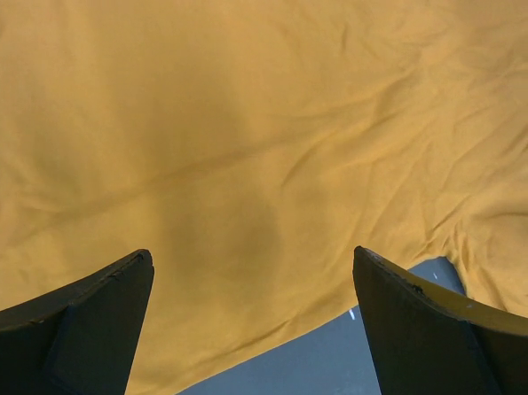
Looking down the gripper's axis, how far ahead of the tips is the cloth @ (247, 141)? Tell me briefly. 6.9cm forward.
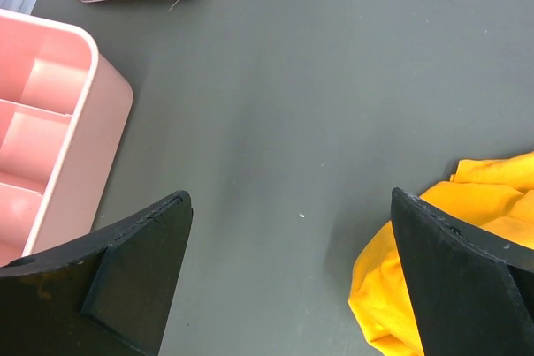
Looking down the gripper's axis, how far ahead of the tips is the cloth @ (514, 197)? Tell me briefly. 7.3cm forward.
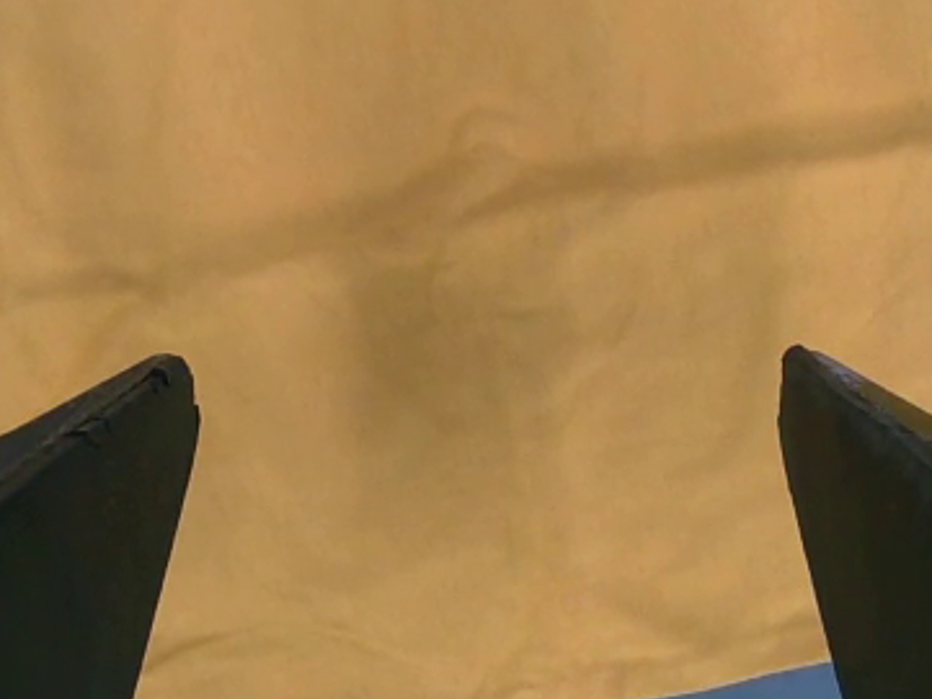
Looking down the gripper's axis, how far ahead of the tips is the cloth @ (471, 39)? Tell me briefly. 8.6cm forward.
